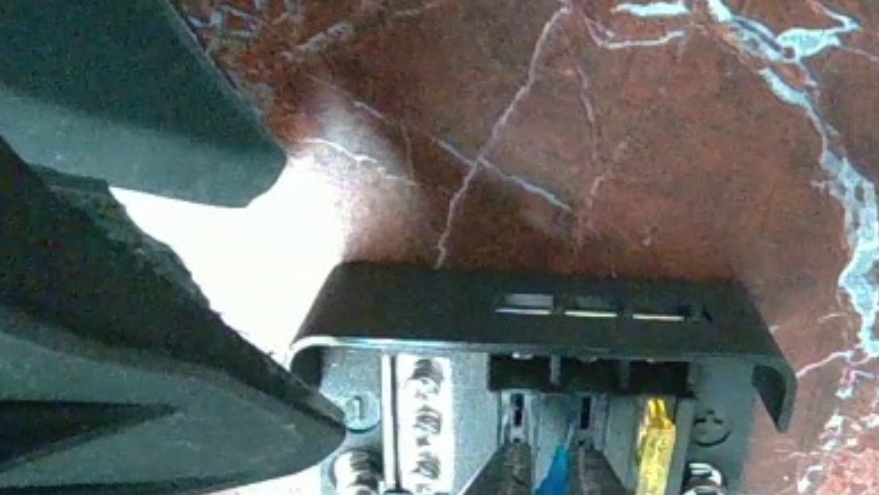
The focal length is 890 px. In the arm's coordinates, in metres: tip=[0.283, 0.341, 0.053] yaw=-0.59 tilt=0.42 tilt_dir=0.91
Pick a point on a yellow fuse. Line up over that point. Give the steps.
Yellow fuse: pixel (656, 428)
Going straight down, the gripper lands at: (521, 415)
Error right in the image ≈ 0.023 m
Error up in the image ≈ 0.000 m
Image right, in the arm's axes = (cos(yaw), sin(yaw)) = (cos(-0.59), sin(-0.59)) = (0.831, -0.556)
Image up, in the arm's axes = (-sin(yaw), cos(yaw)) = (0.556, 0.831)
Move = error right × image right + error up × image up = 0.023 × (0.831, -0.556) + 0.000 × (0.556, 0.831) = (0.019, -0.013) m
Goal = tip + move = (0.283, 0.341) + (0.019, -0.013) = (0.302, 0.328) m
Distance to move = √(0.019² + (-0.013)²) = 0.023 m
Lined up before the move (within 0.02 m)? 0.023 ≥ 0.02, so no
